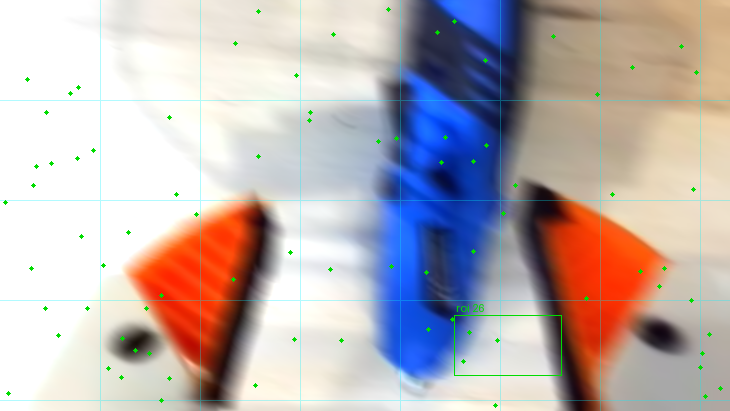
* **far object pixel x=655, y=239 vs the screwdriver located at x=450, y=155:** pixel x=655, y=239
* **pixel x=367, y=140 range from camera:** 25.0 centimeters
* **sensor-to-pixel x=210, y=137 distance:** 24.7 centimeters
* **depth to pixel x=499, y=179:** 22.9 centimeters
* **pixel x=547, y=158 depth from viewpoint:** 25.8 centimeters
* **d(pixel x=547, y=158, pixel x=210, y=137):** 15.6 centimeters
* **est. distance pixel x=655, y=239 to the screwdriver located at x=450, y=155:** 14.3 centimeters
